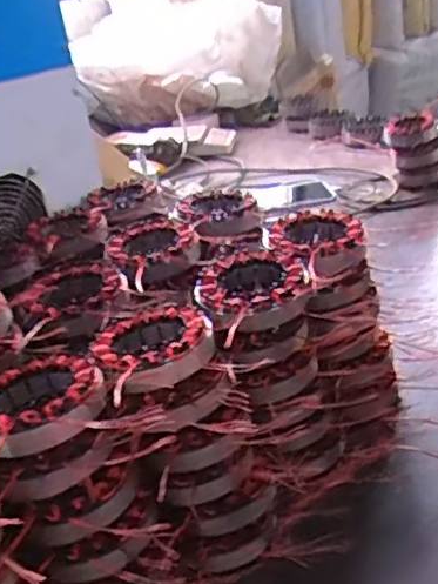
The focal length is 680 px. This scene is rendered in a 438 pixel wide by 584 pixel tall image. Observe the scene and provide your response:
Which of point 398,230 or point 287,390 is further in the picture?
point 398,230

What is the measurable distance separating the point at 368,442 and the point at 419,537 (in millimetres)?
96

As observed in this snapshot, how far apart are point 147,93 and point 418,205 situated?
3.100ft

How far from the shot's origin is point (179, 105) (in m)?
1.76

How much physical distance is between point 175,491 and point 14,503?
11.0 centimetres

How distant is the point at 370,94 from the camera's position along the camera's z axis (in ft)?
7.88

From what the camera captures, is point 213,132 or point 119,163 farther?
point 213,132

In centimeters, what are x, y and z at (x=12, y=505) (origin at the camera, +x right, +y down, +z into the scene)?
(-12.9, 13.3, 43.2)

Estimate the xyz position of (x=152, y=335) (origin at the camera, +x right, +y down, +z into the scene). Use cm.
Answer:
(-5.1, 3.3, 52.5)

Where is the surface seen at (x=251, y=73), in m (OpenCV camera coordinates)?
(0.094, -0.623, 1.941)

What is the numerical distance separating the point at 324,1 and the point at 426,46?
574 millimetres

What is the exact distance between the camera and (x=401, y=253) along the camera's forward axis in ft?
3.09

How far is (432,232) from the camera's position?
1.01 meters

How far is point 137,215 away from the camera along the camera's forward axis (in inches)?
29.73

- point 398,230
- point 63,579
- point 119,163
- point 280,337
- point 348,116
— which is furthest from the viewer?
point 348,116

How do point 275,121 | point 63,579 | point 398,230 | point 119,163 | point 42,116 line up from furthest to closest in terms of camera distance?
point 275,121 → point 119,163 → point 398,230 → point 42,116 → point 63,579

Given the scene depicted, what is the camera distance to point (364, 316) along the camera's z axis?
0.59 meters

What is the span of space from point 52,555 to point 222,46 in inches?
62.68

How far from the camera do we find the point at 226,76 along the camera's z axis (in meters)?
1.74

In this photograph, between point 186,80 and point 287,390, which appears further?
point 186,80

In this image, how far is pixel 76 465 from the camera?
42.9cm

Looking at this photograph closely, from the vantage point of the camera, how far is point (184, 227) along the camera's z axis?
26.21 inches

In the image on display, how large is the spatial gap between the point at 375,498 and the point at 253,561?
12.0cm
